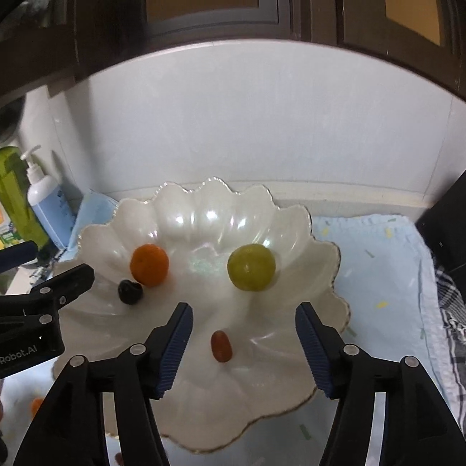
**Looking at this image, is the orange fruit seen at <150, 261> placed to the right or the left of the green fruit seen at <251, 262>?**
left

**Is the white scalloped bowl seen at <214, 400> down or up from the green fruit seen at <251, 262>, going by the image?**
down

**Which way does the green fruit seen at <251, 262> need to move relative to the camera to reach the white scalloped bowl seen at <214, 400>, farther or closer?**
closer

